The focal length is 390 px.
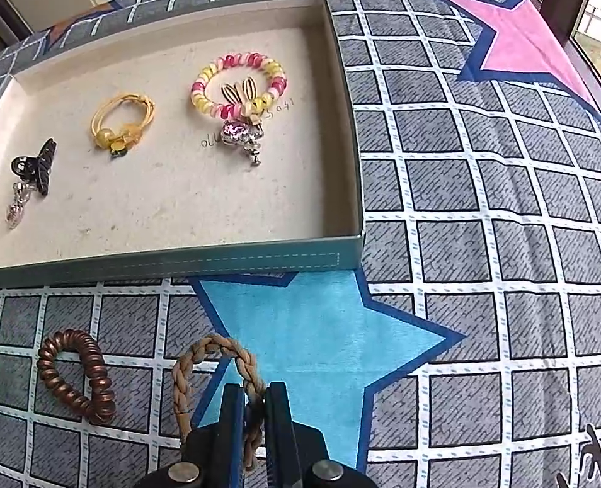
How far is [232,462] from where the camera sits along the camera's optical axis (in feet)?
0.234

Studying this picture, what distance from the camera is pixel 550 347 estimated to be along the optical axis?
6.42 inches

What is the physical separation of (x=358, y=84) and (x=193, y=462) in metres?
0.239

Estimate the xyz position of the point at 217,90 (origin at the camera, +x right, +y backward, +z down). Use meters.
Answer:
(-0.053, -0.246, -0.106)

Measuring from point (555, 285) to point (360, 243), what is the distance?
0.378 ft

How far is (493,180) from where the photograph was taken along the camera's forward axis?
20.0cm

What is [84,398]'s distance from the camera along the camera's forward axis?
165mm

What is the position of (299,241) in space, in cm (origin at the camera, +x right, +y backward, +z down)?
(0.0, -15.8, -0.1)

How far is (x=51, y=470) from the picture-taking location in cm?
15.4

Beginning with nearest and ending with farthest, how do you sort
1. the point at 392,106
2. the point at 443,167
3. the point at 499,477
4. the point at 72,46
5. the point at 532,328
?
1. the point at 499,477
2. the point at 532,328
3. the point at 443,167
4. the point at 392,106
5. the point at 72,46

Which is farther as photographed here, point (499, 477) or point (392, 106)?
point (392, 106)

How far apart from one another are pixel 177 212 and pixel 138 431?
0.119 meters

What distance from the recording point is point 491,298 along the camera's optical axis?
17.6 centimetres

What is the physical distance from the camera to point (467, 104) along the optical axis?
0.227 metres

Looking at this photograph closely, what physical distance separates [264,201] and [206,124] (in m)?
0.071

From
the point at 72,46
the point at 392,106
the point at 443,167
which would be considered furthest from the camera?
the point at 72,46

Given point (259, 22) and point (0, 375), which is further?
point (259, 22)

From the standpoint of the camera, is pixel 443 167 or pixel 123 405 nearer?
pixel 123 405

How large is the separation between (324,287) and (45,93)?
0.312m

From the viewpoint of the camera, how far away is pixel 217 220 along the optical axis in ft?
0.668

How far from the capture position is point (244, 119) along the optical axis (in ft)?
0.729

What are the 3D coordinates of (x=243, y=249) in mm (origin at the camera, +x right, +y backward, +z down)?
(-24, -162, 2)

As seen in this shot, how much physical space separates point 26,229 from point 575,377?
1.133ft
